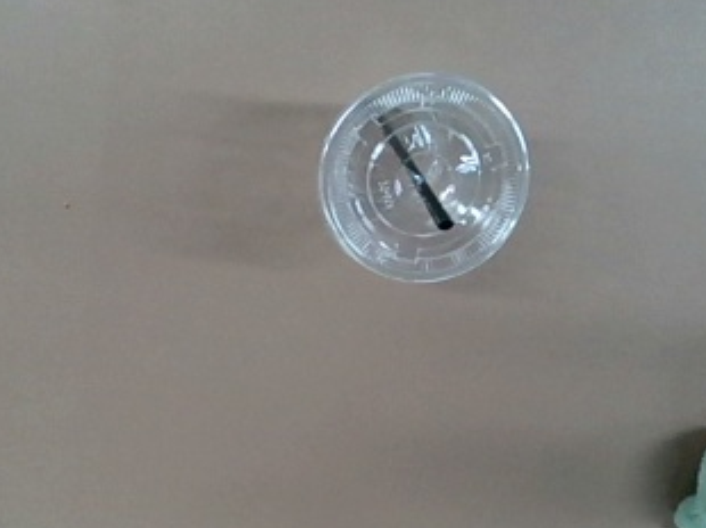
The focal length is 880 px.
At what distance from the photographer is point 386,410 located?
59.5 centimetres

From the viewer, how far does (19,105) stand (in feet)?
1.749

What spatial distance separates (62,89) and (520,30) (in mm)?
281

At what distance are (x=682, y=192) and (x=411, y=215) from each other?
236 mm

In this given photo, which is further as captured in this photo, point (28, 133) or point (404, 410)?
point (404, 410)

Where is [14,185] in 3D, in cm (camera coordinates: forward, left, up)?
(54.2, 21.3, 5.0)

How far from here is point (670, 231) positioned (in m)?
0.587

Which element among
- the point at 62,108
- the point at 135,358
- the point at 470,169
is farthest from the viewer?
the point at 135,358

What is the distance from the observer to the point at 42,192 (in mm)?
544

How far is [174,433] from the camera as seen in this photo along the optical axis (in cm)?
58.5

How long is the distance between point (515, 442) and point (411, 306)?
0.402 feet

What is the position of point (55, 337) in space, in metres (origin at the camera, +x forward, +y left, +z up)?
(0.564, 0.196, -0.049)

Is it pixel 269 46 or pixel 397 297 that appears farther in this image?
pixel 397 297

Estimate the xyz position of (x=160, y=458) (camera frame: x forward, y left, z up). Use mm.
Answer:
(587, 132, -133)

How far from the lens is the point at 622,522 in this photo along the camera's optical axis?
2.059ft

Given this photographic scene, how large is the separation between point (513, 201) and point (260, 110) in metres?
0.190

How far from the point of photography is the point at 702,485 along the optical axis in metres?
0.600

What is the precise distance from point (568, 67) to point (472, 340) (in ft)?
0.592

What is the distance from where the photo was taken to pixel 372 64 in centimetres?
54.9

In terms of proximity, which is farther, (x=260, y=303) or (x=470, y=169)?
(x=260, y=303)

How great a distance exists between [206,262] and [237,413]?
105 millimetres

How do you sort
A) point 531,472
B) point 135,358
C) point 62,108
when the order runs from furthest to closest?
point 531,472 > point 135,358 > point 62,108

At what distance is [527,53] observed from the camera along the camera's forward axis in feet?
1.826
